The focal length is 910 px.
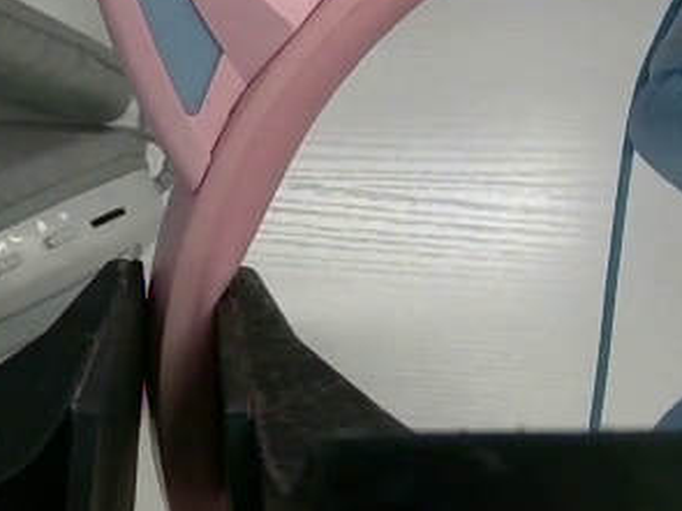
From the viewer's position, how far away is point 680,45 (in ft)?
0.53

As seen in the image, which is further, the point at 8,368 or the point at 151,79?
the point at 151,79

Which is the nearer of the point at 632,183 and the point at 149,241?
the point at 149,241

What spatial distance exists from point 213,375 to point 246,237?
0.02 m

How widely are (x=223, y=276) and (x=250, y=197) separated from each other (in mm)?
12

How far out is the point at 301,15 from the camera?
0.398 ft

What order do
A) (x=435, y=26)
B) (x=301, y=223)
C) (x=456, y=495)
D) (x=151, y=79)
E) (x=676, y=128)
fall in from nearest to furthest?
1. (x=456, y=495)
2. (x=151, y=79)
3. (x=676, y=128)
4. (x=301, y=223)
5. (x=435, y=26)

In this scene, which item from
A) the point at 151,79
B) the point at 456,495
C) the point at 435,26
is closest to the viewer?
the point at 456,495

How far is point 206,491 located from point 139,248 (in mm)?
204

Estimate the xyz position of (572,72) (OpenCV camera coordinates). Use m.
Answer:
(0.111, -0.089, 0.451)

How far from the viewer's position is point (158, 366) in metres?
0.13

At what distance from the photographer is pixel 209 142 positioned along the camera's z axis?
12.3 centimetres

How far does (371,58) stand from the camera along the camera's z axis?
42.7cm

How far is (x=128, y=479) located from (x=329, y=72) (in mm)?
60

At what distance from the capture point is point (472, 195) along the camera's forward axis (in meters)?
0.43

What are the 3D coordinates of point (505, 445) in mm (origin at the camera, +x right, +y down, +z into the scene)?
(6, 7, 35)

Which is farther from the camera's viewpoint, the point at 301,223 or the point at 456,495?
the point at 301,223

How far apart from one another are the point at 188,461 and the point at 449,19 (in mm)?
347

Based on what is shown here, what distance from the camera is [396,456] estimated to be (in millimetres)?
35

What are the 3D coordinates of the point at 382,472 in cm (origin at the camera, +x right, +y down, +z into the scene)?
(0.1, 0.8, 3.4)

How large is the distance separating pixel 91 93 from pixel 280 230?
11.5 centimetres

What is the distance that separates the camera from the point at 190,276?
0.13 m

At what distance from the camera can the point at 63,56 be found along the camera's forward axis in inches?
12.27
